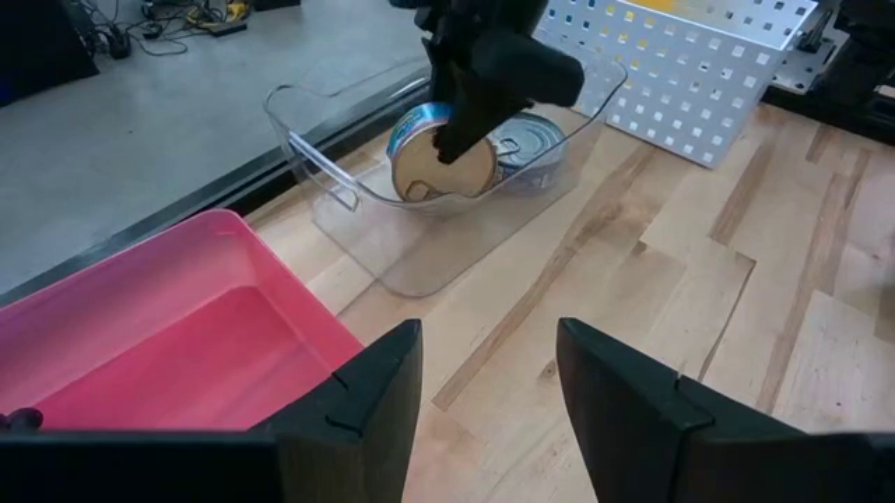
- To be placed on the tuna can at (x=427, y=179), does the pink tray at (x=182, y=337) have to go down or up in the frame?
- up
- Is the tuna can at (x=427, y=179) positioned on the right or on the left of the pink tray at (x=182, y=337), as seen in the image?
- right
